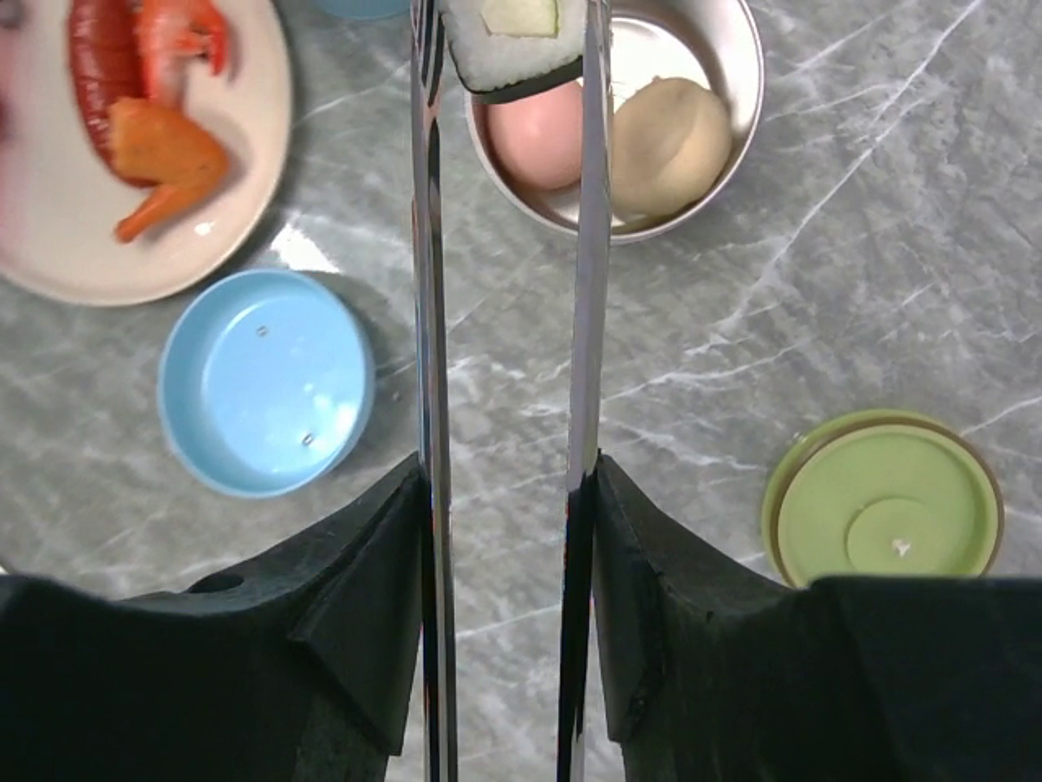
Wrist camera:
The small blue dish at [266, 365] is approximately 11.0 cm in width.
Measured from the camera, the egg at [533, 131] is 26.9 cm away.
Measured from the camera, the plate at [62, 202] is 33.2 cm away.
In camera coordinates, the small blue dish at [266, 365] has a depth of 33.6 cm.
